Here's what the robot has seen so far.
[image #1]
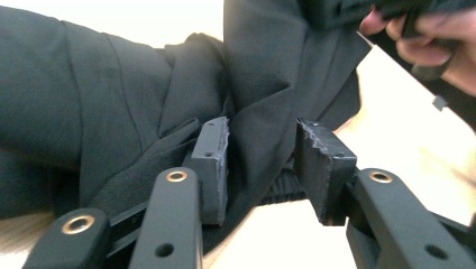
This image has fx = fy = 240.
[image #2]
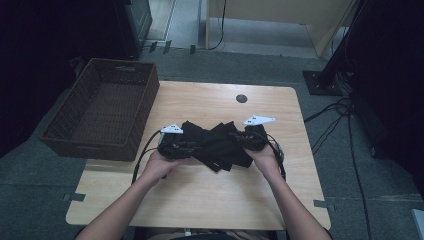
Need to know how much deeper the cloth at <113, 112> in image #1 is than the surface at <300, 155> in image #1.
3.5 cm
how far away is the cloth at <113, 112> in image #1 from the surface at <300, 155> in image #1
10.7 cm
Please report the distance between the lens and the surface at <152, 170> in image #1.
13.5 cm
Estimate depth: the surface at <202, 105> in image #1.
17.0 cm
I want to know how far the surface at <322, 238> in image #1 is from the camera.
18.2 cm
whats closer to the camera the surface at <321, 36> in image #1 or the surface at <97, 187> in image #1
The surface at <97, 187> in image #1
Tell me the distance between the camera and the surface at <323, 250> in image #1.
17.8 cm
